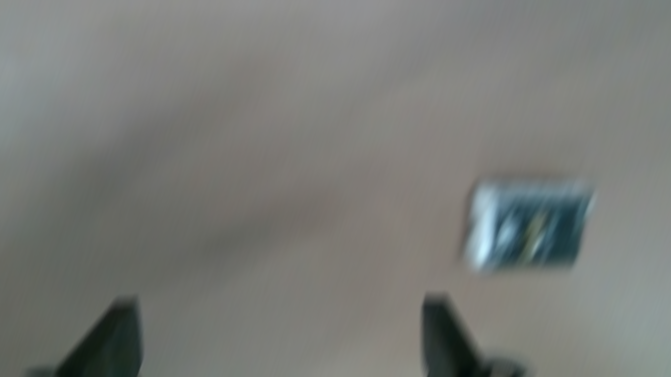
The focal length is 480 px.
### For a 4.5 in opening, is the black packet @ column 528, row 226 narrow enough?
yes

